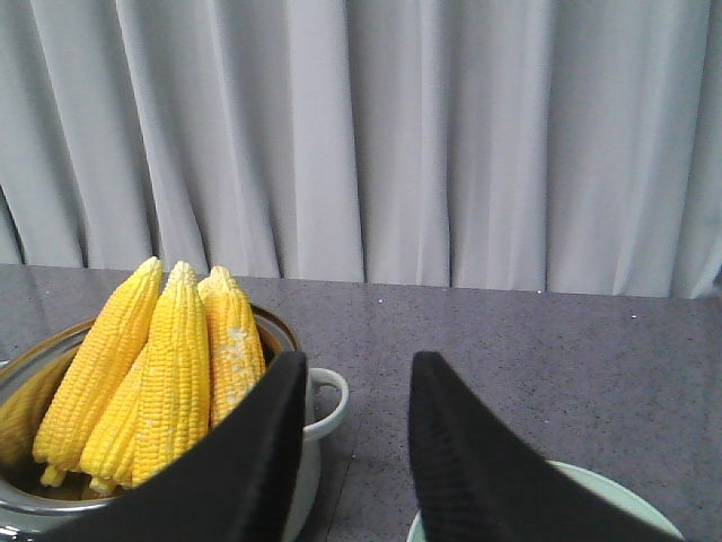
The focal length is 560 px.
1. Range to the corn at <116, 338>? Roughly is fine. Tell me briefly.
Roughly 18 inches from the viewpoint.
